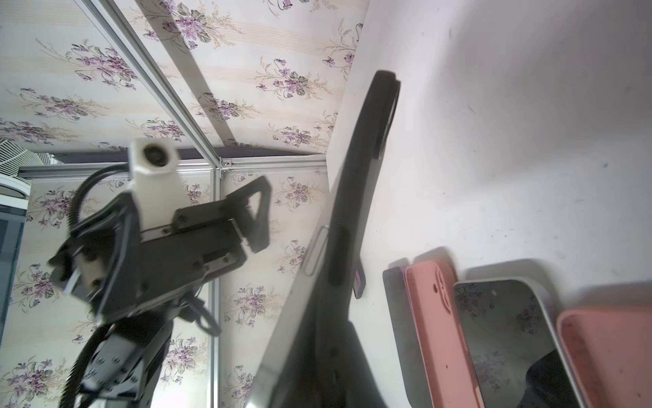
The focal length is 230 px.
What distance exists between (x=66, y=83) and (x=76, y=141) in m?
0.27

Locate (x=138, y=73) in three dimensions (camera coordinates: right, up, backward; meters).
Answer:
(-0.329, 0.208, -0.395)

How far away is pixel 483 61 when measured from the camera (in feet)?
0.50

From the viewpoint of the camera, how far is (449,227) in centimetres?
19.5

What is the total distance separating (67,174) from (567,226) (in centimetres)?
112.0

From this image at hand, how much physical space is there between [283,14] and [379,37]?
193 mm

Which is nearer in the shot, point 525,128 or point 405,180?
point 525,128

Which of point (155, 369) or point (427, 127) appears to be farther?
point (155, 369)

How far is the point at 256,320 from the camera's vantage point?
724mm

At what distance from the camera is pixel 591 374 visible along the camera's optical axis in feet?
0.34

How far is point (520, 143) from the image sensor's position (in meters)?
0.13

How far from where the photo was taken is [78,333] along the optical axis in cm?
64.4

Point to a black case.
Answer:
[386,106]

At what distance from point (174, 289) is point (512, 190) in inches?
10.15

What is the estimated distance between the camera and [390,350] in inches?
13.51

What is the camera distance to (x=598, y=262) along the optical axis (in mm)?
101

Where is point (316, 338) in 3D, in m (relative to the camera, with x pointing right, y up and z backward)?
(-0.004, -0.040, -0.073)
